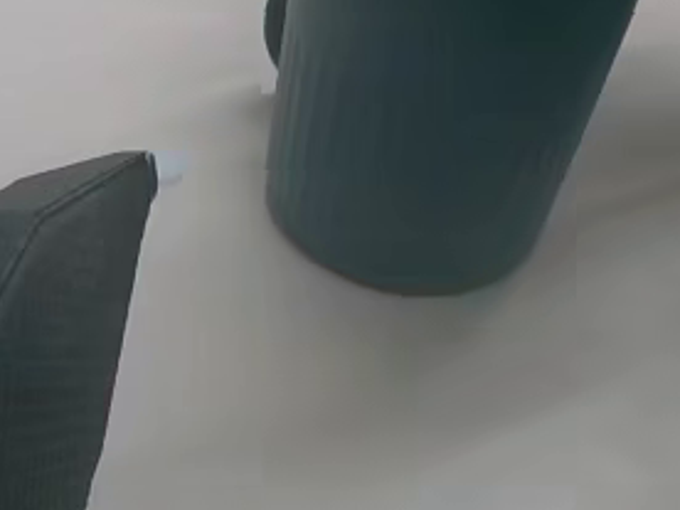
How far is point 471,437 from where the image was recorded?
0.195 meters

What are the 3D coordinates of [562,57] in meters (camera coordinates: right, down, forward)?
(0.045, -0.040, 0.193)

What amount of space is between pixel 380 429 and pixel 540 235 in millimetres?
79

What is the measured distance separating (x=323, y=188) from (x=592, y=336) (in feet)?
0.229

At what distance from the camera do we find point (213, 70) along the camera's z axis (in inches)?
11.06

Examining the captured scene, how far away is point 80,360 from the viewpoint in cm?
8.4

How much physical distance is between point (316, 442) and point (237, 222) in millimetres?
63

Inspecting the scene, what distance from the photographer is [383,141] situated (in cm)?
20.4

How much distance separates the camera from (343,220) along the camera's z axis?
0.716 feet

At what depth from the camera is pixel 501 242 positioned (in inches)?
8.84

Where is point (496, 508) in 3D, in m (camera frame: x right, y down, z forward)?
(0.029, 0.046, 0.184)

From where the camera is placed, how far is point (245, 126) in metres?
0.261

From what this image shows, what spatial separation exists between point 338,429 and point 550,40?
8.6 cm

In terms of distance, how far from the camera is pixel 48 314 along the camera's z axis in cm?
7.7

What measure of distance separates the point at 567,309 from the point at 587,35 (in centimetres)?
6.7

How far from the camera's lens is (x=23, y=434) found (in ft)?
0.239

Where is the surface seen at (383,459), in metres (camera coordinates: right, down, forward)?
(0.008, 0.038, 0.188)
